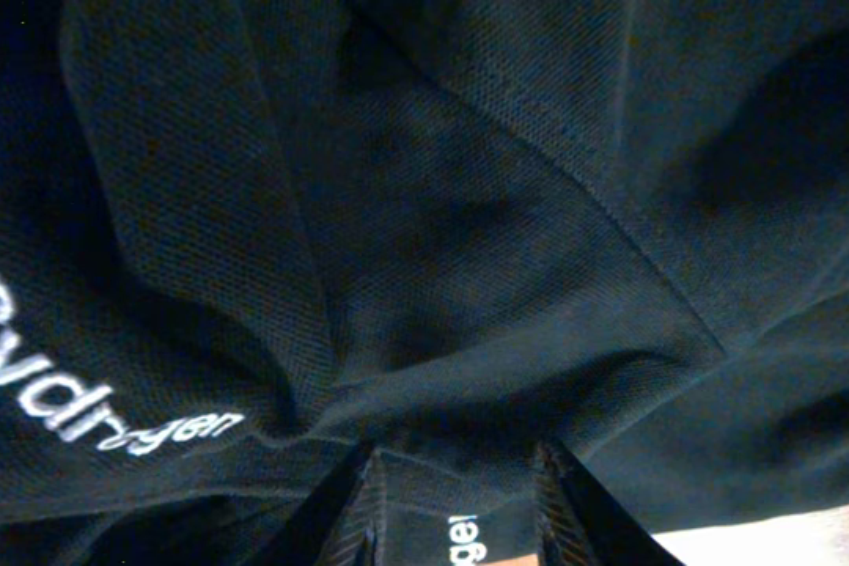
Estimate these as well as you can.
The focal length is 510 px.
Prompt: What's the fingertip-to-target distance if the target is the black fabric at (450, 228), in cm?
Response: 4 cm

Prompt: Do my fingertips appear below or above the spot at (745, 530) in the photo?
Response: above

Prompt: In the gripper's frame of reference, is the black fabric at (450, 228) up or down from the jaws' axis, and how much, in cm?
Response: up by 4 cm

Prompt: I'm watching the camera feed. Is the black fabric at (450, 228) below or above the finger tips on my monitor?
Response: above

